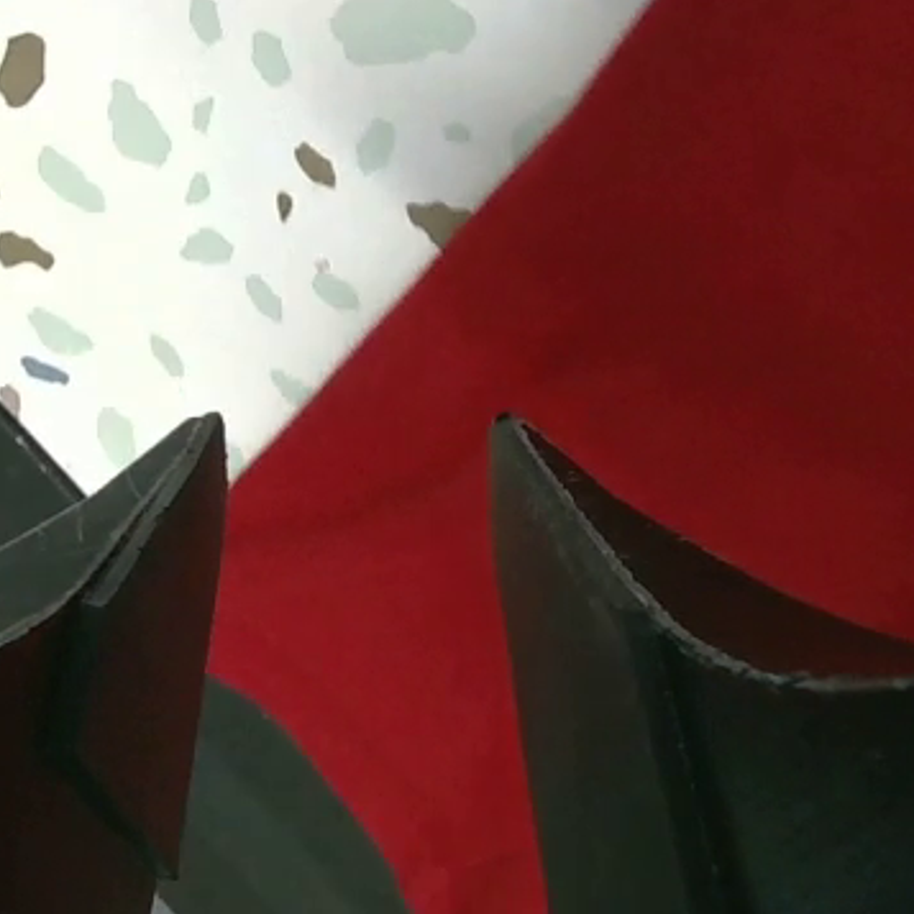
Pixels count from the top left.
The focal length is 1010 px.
Under 100 millimetres from my fingertips to the red cloth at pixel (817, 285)? Answer yes or no.

Yes

